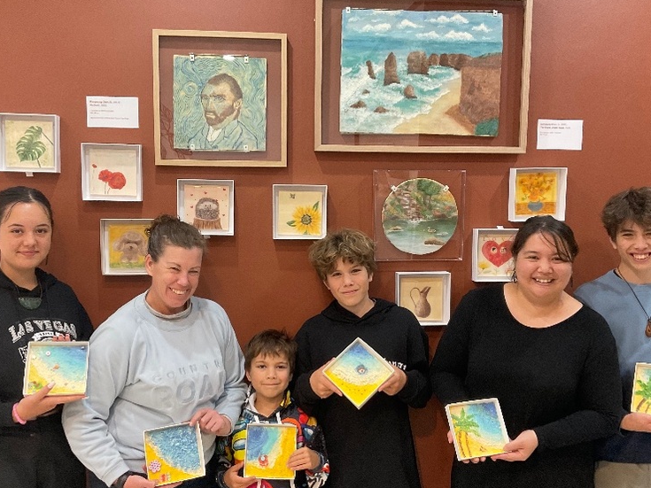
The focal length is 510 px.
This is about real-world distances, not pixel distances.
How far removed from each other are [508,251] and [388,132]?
87 centimetres

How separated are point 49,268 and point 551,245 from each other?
88.3 inches

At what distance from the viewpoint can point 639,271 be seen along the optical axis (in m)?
2.25

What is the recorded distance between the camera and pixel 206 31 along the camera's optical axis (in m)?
2.37

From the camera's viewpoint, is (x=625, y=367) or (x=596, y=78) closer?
(x=625, y=367)

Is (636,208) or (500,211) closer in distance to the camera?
(636,208)

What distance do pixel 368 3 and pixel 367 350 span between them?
1639 mm

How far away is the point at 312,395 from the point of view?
2093mm

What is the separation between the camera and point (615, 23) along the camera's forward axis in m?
2.57

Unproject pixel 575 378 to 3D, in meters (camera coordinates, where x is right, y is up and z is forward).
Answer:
(0.97, -0.52, 1.96)

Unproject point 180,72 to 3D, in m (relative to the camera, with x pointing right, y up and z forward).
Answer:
(-0.68, 0.81, 2.38)

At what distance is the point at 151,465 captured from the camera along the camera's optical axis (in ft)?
6.10

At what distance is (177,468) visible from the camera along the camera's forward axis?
189 centimetres

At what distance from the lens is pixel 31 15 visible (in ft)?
7.63

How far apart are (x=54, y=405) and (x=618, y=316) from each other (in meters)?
2.32

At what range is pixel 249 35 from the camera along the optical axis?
239 cm

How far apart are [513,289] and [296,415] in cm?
107

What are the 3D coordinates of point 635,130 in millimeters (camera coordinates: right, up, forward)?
(1597, 584, 2612)

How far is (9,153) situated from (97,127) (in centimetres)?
41

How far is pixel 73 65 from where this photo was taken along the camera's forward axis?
2.36 m

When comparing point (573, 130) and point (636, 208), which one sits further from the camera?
point (573, 130)
